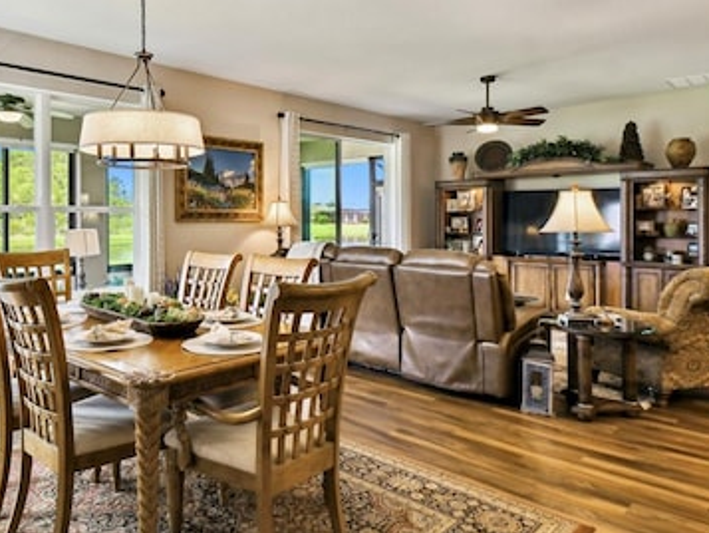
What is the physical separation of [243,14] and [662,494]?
11.6 feet

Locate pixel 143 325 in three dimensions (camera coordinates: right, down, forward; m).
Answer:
(-0.92, 0.25, 2.47)

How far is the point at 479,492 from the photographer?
2890mm

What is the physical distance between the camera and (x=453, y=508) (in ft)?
8.95

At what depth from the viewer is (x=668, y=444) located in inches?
143

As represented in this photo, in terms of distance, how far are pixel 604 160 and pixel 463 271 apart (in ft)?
14.1

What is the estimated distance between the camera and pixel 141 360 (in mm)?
2041

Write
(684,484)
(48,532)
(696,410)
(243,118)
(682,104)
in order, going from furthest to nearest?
(682,104), (243,118), (696,410), (684,484), (48,532)

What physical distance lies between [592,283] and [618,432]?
377 cm

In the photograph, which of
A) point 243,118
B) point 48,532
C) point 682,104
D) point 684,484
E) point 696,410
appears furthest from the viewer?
point 682,104

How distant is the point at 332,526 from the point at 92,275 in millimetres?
3440

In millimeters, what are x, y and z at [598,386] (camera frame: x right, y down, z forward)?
(1661, 817, 4579)

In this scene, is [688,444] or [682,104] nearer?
[688,444]

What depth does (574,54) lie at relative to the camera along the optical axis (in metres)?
5.29

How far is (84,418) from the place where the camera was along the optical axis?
2.22 m

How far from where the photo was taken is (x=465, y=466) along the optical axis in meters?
3.19

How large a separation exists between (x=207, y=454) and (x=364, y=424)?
1.77 metres

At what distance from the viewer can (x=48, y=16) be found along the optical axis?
12.1 ft

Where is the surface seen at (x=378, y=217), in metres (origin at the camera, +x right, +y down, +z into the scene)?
(0.27, -0.70, 8.29)

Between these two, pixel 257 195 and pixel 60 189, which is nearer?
pixel 60 189

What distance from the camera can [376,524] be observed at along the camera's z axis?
2.55m

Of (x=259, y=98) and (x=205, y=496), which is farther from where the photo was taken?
(x=259, y=98)

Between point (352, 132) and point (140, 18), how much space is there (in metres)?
3.86
